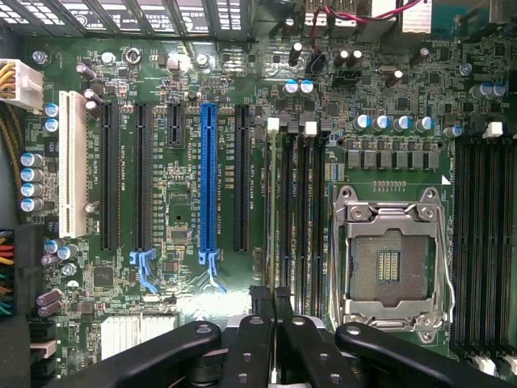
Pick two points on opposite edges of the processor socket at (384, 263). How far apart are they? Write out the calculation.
Real size ≈ 7.7 cm
Edge pixels: (330, 263), (448, 265)
Size in the image = sqrt((448 - 330)^2 + (265 - 263)^2) = 118 px
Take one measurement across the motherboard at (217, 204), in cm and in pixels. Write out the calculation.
Real size ≈ 26.8 cm
Edge pixels: (28, 206), (454, 203)
Size in the image = sqrt((454 - 28)^2 + (206 - 203)^2) = 426 px
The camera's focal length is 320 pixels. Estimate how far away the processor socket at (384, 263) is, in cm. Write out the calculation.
Depth = focal length * real size / size in the image = 320 * 7.7 / 118 = 20.9 cm
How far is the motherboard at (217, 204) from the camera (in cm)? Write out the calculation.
Depth = focal length * real size / size in the image = 320 * 26.8 / 426 = 20.1 cm
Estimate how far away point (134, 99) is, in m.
0.199
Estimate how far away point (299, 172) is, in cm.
20.2
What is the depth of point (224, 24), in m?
0.181
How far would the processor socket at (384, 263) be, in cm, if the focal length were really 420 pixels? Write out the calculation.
Depth = focal length * real size / size in the image = 420 * 7.7 / 118 = 27.4 cm
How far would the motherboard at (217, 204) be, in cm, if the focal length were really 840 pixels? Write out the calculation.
Depth = focal length * real size / size in the image = 840 * 26.8 / 426 = 52.8 cm
